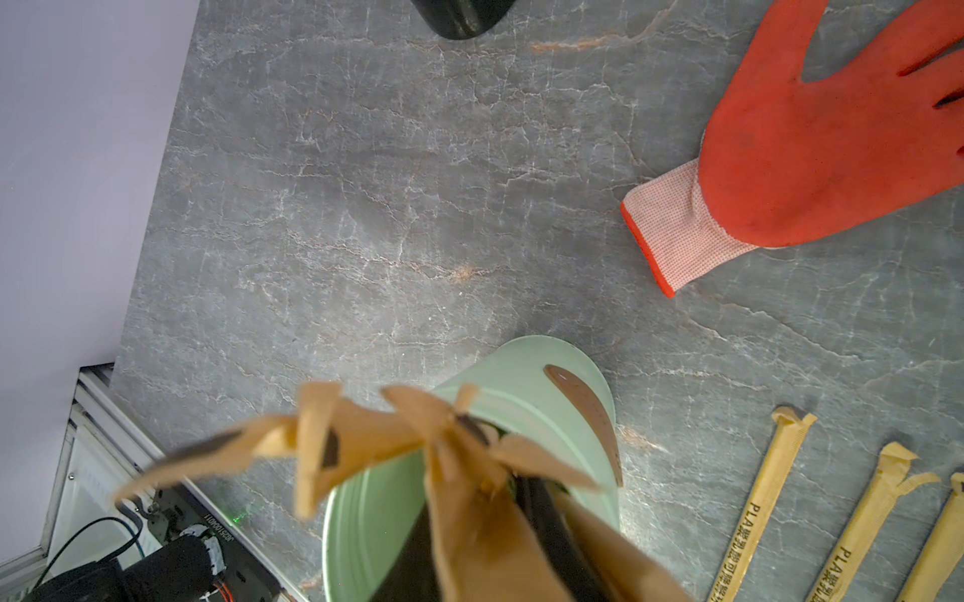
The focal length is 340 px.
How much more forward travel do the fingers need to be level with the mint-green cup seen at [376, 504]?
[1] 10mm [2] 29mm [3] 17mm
[2] 29mm
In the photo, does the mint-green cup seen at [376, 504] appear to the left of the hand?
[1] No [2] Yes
[2] Yes
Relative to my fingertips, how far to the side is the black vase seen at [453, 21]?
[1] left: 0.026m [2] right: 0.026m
[1] left: 0.026m
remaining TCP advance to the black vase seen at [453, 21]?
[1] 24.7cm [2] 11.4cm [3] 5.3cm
[1] 24.7cm
